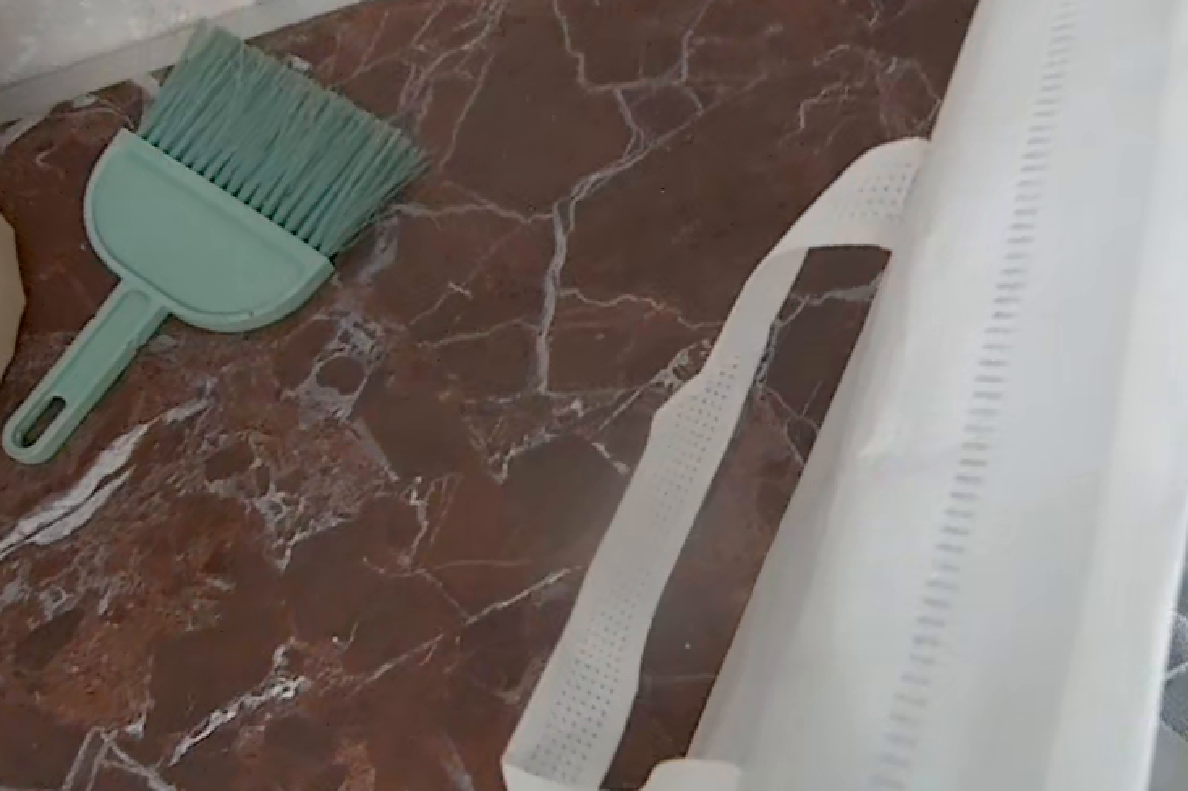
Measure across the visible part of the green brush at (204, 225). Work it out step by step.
Real size: about 19.3 cm
Edges: (10, 454), (321, 88)
Apparent size = sqrt((321 - 10)^2 + (454 - 88)^2) = 480 px
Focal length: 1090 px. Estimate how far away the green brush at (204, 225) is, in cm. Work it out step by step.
Distance = focal length * real size / apparent size = 1090 * 19.3 / 480 = 43.8 cm
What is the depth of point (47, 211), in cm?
48.6
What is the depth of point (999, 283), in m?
0.15
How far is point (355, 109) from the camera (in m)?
0.48
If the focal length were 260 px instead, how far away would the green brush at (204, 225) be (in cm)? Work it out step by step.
Distance = focal length * real size / apparent size = 260 * 19.3 / 480 = 10.5 cm
